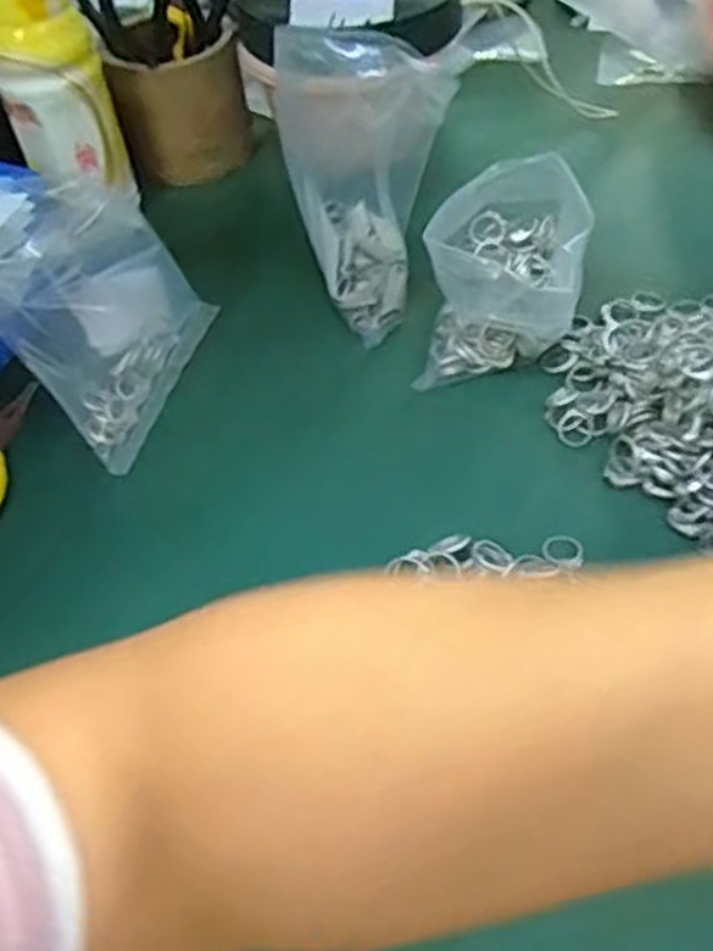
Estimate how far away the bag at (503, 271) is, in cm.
51.8
